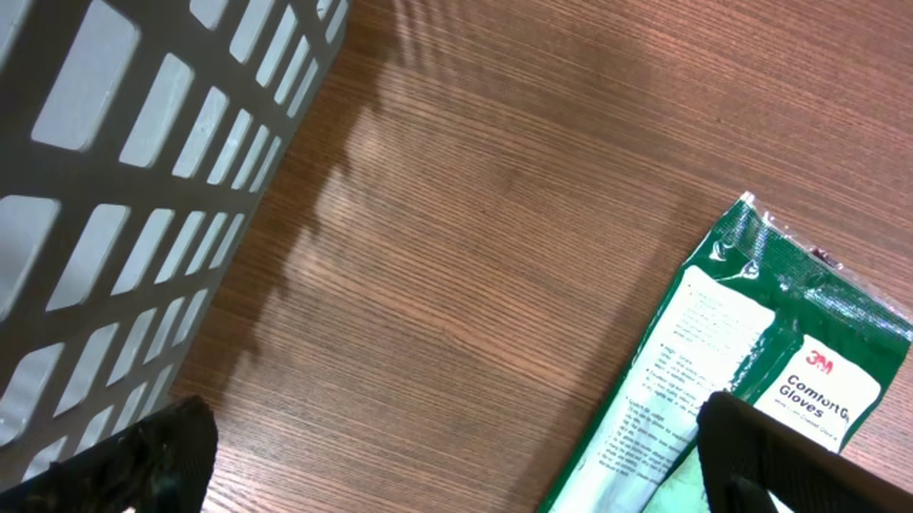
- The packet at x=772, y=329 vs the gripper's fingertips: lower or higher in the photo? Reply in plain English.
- In the photo, the packet at x=772, y=329 appears higher than the gripper's fingertips.
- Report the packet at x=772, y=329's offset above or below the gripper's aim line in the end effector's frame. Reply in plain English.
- The gripper's vertical error to the packet at x=772, y=329, expressed in its own frame, is 7.0 cm down.
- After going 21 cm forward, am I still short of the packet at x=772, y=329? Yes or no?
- no
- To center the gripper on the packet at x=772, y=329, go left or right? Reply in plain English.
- With respect to the fingers, the packet at x=772, y=329 is located on the right.
